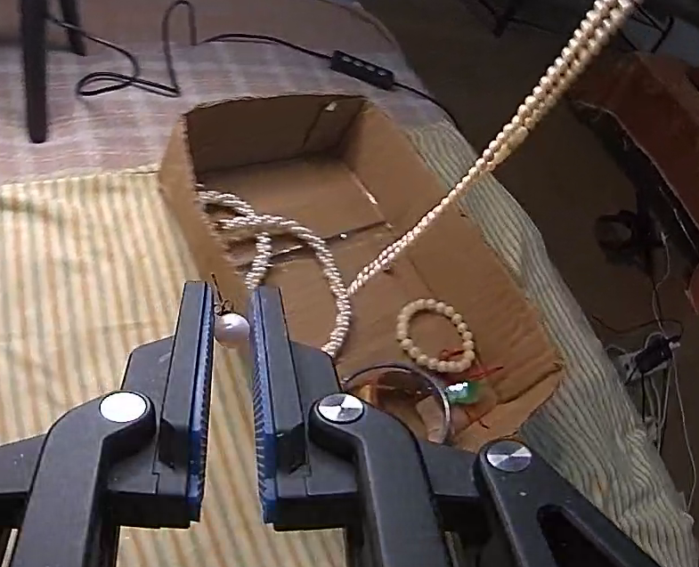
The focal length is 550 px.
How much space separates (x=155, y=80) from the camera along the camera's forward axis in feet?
1.35

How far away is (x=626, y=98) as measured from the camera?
1510mm

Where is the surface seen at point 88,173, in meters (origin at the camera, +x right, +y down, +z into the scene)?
(-0.174, -0.071, 0.332)

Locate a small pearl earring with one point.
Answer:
(232, 332)

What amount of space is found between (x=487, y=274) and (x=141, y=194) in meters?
0.24

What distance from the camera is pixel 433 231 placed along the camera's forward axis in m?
0.40

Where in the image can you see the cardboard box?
(520,312)

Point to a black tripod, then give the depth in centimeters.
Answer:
(39, 28), 29.1 centimeters

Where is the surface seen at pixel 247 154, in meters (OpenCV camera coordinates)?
(-0.073, -0.093, 0.382)

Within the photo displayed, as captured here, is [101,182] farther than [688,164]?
No

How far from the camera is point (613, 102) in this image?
5.080 feet

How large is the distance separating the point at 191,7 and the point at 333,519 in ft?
1.76

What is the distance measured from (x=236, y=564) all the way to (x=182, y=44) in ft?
1.40

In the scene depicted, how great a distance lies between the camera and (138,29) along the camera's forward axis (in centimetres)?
43.6

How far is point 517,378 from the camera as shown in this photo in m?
0.37

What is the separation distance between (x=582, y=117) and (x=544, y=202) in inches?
23.96

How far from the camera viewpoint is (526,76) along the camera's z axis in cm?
166.5

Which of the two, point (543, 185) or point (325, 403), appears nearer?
point (325, 403)

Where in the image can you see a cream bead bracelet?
(435, 335)

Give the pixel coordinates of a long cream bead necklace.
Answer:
[520, 125]

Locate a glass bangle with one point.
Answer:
(413,384)

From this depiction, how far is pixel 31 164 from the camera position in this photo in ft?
1.03

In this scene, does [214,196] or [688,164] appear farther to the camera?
[688,164]
